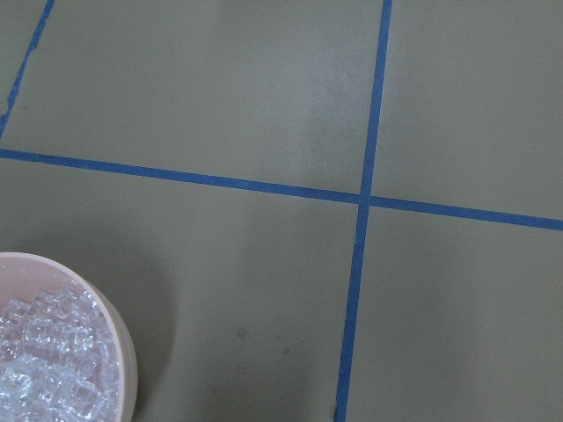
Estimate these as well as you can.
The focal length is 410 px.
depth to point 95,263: 0.399 metres
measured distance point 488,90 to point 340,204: 0.200 metres
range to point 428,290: 0.372 metres
